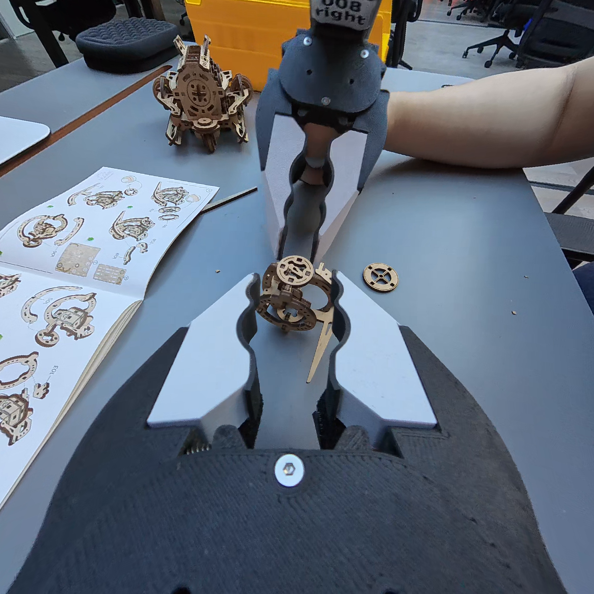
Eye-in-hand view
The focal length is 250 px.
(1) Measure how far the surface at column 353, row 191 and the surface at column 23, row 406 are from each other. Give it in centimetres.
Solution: About 24.8 centimetres.
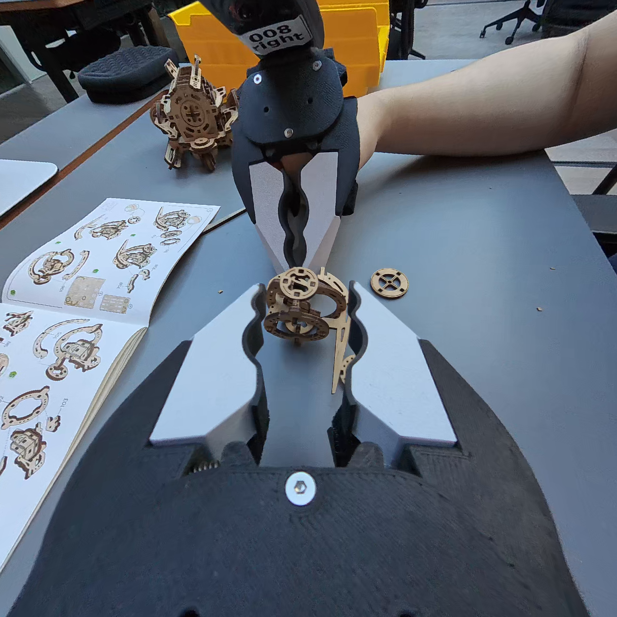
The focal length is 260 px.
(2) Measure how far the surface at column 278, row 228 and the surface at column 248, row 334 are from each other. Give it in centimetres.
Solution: About 10.8 centimetres.
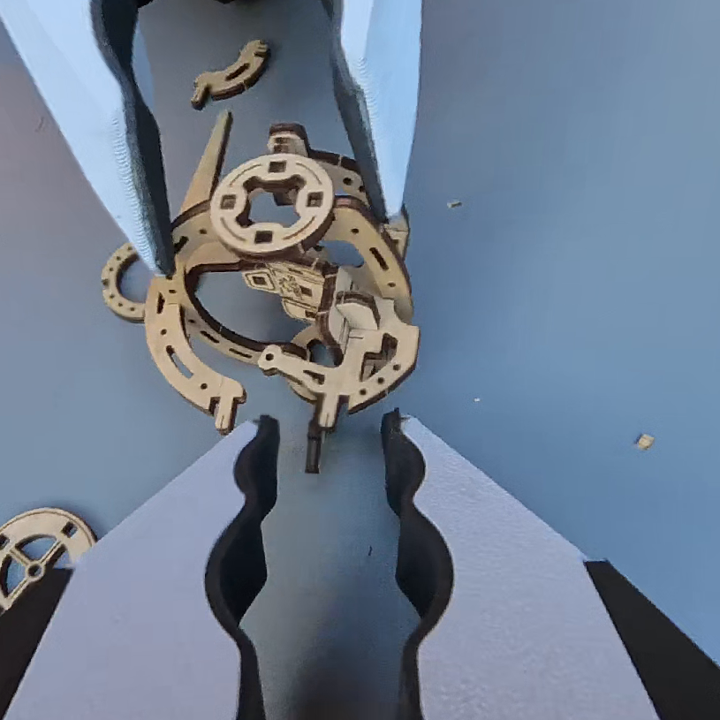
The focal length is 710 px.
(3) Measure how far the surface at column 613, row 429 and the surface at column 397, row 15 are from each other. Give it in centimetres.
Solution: About 9.1 centimetres.
